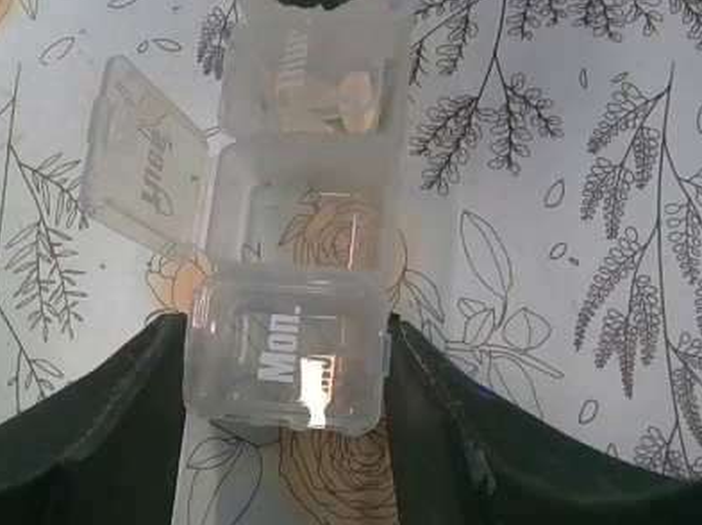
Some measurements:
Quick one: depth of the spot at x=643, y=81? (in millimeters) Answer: From the viewpoint of this photo, the spot at x=643, y=81 is 164 millimeters away.
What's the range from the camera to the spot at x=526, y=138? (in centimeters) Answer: Measured from the camera, the spot at x=526, y=138 is 16.4 centimeters away.
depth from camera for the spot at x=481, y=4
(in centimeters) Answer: Relative to the camera, the spot at x=481, y=4 sits at a depth of 17.3 centimeters.
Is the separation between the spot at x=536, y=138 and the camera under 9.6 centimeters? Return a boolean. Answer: false
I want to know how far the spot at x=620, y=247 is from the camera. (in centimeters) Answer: Measured from the camera, the spot at x=620, y=247 is 15.6 centimeters away.
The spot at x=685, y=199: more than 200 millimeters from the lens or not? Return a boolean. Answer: false
